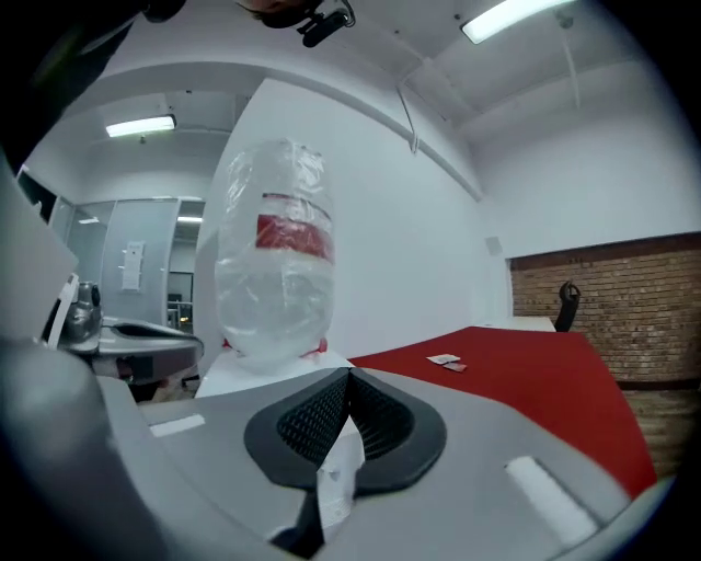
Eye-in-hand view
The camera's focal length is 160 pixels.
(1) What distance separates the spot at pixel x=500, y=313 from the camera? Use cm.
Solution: 131.5 centimetres
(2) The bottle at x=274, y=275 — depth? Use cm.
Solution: 23.3 centimetres
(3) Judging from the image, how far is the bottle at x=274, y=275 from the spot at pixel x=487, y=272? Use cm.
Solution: 184.6 centimetres
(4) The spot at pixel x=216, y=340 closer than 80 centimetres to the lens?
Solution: Yes
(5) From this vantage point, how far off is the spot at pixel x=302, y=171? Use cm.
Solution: 26.5 centimetres
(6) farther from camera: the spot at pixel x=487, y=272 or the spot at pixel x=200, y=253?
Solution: The spot at pixel x=487, y=272
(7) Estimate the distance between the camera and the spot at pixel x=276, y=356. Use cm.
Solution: 23.2 centimetres
